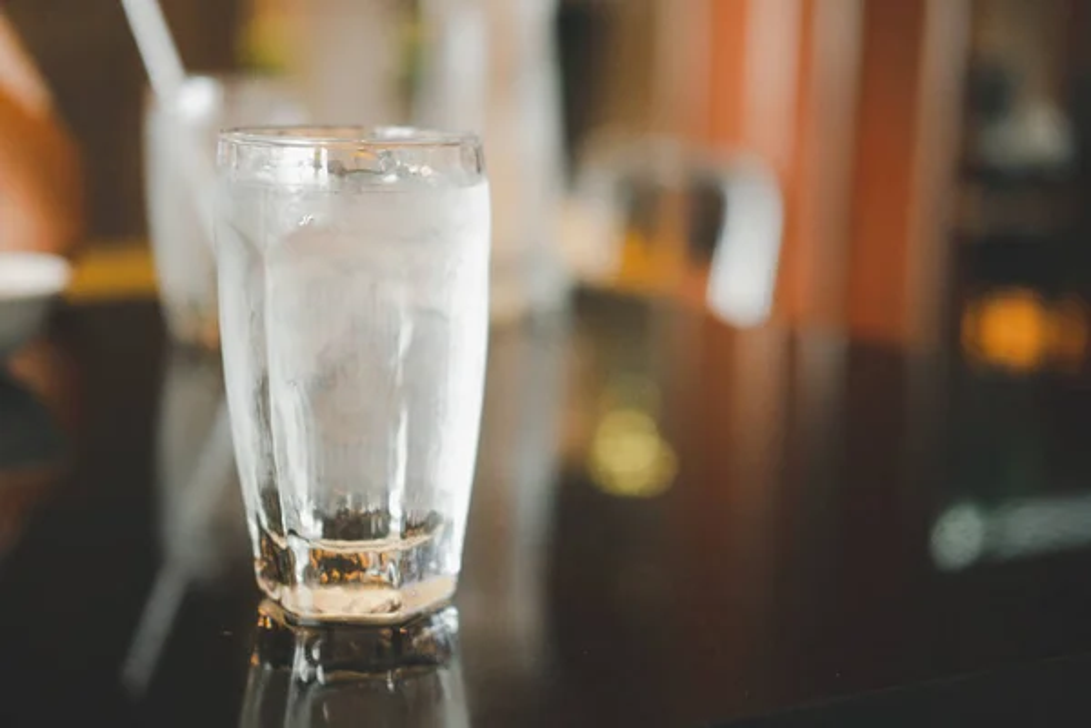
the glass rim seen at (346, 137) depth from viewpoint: 629mm
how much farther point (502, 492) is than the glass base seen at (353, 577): 166mm
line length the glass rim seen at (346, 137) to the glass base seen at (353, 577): 123mm
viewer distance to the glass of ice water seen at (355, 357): 605mm
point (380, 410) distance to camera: 610mm
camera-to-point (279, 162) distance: 600mm
